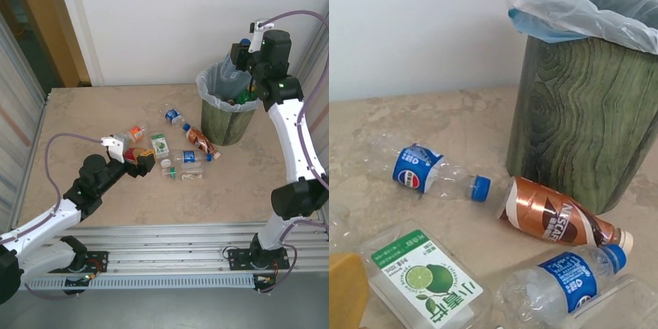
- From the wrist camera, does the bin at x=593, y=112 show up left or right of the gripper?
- Right for the bin at x=593, y=112.
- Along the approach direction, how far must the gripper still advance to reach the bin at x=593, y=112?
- About 11.9 in, forward only.
